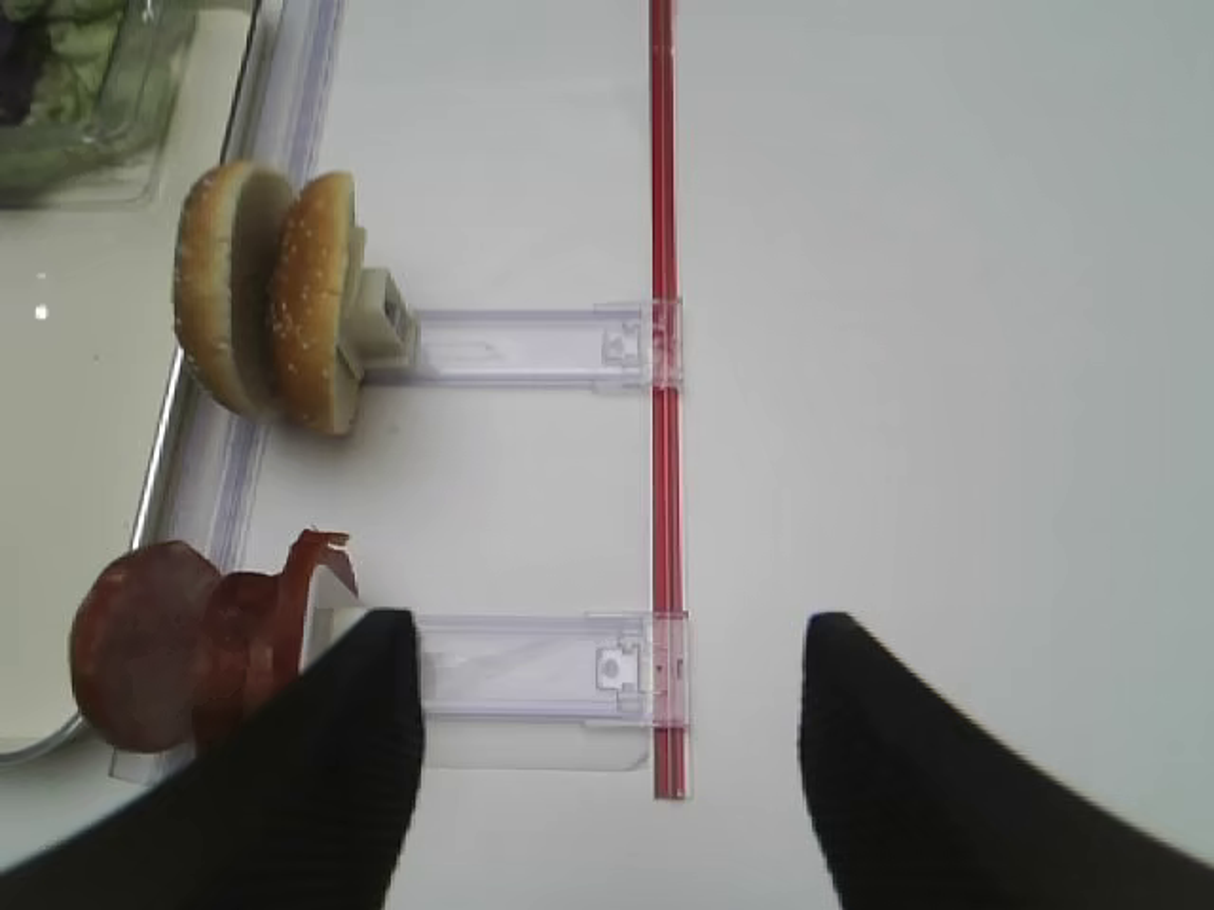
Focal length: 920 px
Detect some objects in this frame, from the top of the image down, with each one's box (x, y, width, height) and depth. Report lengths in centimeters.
1. clear plastic container: [0, 0, 195, 207], 39.3 cm
2. sesame burger bun: [173, 161, 121, 258], 29.1 cm
3. sesame burger bun: [271, 173, 89, 263], 30.5 cm
4. clear plastic dispenser rail: [366, 301, 315, 90], 37.7 cm
5. dark red meat patty: [68, 542, 152, 211], 28.1 cm
6. dark red meat patty: [193, 573, 86, 178], 28.1 cm

